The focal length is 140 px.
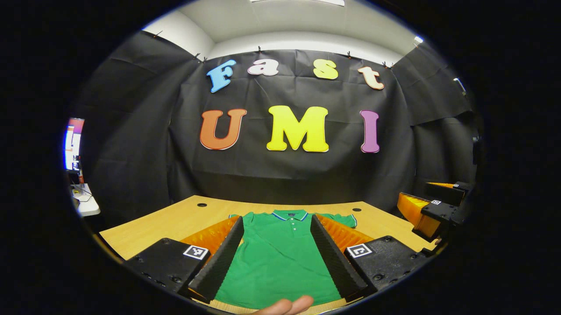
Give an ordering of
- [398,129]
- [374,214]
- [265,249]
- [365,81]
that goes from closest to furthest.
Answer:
1. [265,249]
2. [374,214]
3. [398,129]
4. [365,81]

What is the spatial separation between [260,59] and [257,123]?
632 millimetres

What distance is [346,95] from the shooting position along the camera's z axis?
0.72m

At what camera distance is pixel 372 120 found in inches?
26.07

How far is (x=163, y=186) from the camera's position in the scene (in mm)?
651

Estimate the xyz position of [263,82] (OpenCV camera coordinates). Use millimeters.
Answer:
(-108, -582, 784)

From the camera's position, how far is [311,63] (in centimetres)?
76.8

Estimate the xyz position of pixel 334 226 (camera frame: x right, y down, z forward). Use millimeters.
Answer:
(53, 72, 115)

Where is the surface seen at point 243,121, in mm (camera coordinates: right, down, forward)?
(-212, -260, 771)

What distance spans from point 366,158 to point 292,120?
19.12 inches

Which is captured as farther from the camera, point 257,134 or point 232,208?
point 257,134

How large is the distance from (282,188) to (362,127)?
60.6 cm

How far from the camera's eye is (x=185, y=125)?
0.73m

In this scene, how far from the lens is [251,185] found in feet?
2.42

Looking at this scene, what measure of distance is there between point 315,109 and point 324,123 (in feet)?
0.35

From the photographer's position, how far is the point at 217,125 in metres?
0.77

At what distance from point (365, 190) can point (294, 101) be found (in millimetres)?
736

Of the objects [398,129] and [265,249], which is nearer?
[265,249]

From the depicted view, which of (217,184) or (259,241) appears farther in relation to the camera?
(217,184)

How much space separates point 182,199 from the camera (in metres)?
0.74

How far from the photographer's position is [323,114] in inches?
28.83

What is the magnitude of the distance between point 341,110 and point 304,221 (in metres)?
0.71

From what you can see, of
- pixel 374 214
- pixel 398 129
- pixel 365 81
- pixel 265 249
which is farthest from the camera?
pixel 365 81
